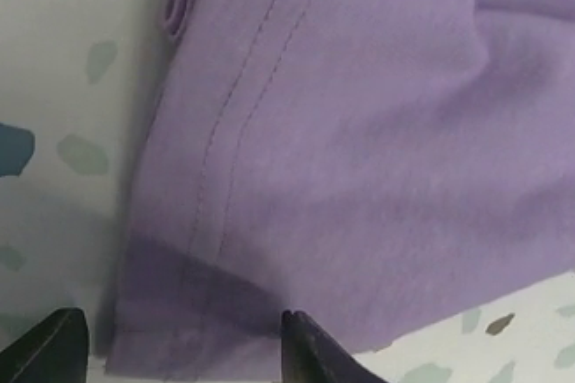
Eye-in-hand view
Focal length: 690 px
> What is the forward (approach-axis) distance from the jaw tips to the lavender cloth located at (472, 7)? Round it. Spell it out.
five centimetres
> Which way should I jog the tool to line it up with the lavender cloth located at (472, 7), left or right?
right
